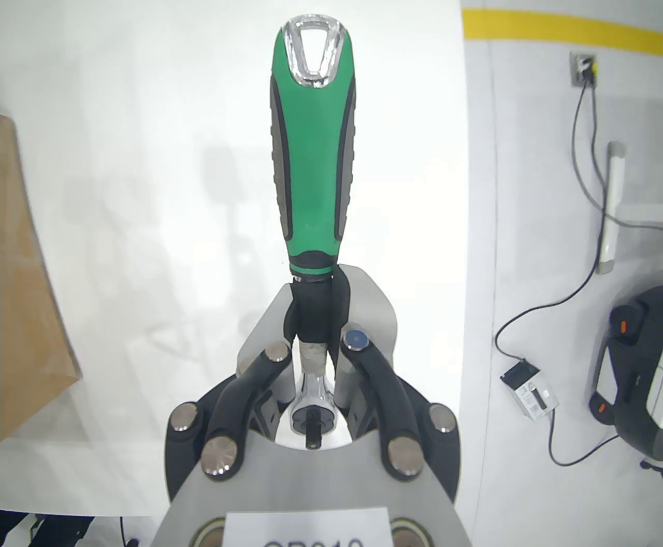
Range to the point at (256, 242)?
20.9 centimetres.
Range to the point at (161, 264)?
21.0 centimetres.
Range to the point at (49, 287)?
20.6 centimetres.
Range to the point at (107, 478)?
26.4 centimetres.
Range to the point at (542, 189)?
76.3 centimetres.
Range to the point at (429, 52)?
17.8 centimetres.
